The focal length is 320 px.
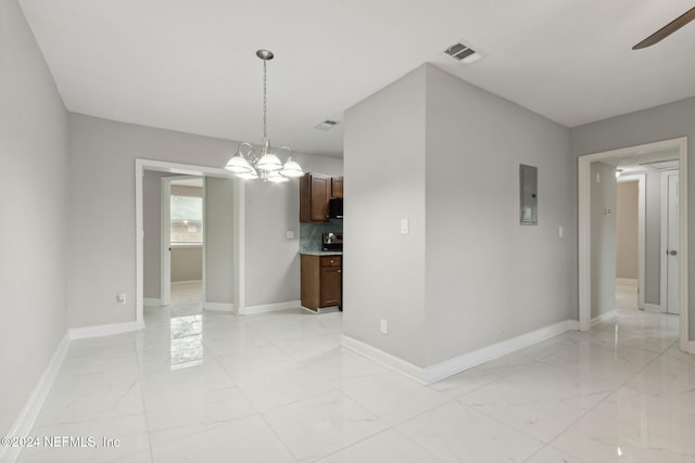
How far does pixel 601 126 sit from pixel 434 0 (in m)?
3.32

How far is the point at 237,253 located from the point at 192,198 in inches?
181

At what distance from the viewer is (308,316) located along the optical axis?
4.91 metres

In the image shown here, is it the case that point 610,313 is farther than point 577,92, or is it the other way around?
point 610,313

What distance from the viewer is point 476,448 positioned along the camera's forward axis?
1.82m

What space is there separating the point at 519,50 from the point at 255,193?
3907 millimetres

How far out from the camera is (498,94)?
10.7 feet

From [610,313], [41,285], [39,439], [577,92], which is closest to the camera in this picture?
[39,439]

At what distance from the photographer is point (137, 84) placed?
308cm

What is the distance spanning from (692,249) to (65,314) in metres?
6.82

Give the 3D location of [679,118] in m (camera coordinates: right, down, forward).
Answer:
(3.53, -1.20, 3.44)

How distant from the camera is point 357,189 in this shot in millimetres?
3402

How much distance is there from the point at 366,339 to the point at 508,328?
1.47 m

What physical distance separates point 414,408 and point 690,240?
3.49m

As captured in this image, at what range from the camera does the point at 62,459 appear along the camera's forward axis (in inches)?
69.1

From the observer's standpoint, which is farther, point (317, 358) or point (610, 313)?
point (610, 313)

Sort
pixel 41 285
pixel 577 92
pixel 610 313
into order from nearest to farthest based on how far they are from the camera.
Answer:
pixel 41 285, pixel 577 92, pixel 610 313

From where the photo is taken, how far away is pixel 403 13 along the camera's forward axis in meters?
2.10

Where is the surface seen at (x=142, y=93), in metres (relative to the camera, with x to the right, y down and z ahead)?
(-2.08, -1.40, 3.29)

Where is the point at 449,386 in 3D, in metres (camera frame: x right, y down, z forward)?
(0.81, 1.24, 2.59)

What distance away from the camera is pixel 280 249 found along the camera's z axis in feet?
17.6

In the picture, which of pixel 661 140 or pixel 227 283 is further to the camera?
pixel 227 283

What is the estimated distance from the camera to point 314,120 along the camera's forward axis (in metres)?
4.05
